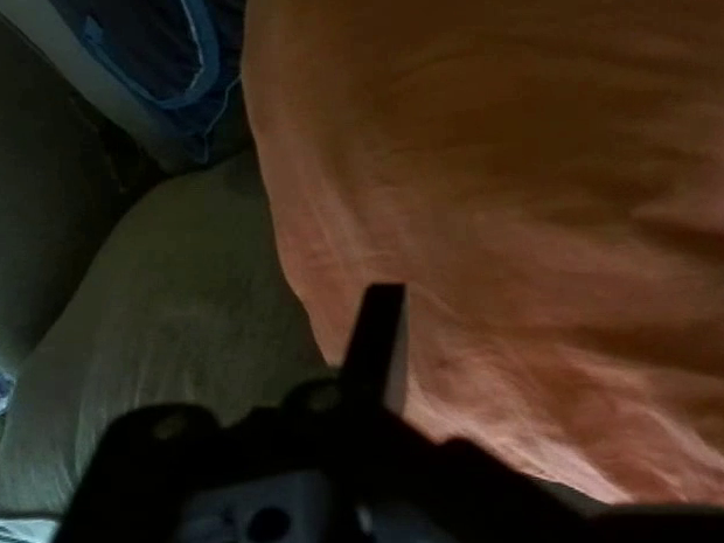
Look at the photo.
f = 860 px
In camera coordinates, the pillow located at (559,118) has a depth of 0.29 metres.
Between the spot at pixel (536,231) and the spot at pixel (339,196), the one lying at greater depth is the spot at pixel (339,196).
By my estimate, the spot at pixel (391,279) is 0.39 metres from the camera.
Seen from the camera, the spot at pixel (696,283) lies at a depth of 0.28 metres.
The front-to-back separation from the spot at pixel (180,355) back to the spot at pixel (48,70) is 0.31 metres.
